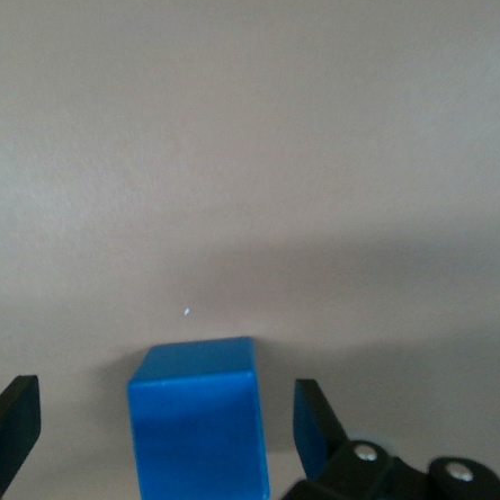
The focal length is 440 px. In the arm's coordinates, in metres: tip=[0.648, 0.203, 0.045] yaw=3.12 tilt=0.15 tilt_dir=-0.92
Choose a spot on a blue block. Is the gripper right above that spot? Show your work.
Blue block: at (193, 393)
Going straight down, the gripper lands at: (171, 389)
Gap right in the image ≈ 0.008 m
Gap up in the image ≈ -0.001 m
Image right, in the arm's axes = (cos(yaw), sin(yaw)) = (cos(3.12), sin(3.12)) = (-1.000, 0.022)
Image up, in the arm's axes = (-sin(yaw), cos(yaw)) = (-0.022, -1.000)
Move = gap right * image right + gap up * image up = 0.008 * (-1.000, 0.022) + (-0.001) * (-0.022, -1.000) = (-0.008, 0.001) m
Goal = tip + move = (0.648, 0.203) + (-0.008, 0.001) = (0.640, 0.204) m
Distance to move = sqrt((-0.008)^2 + 0.001^2) = 0.008 m
Lined up (within 0.02 m)? 0.008 < 0.02, so yes
